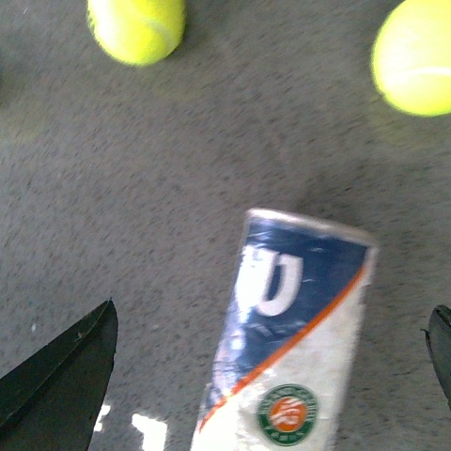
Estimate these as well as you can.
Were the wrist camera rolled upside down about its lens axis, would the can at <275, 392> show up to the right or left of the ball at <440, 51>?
Right.

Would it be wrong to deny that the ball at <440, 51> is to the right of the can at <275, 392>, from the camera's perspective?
Yes.

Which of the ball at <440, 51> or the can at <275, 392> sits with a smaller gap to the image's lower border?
The can.

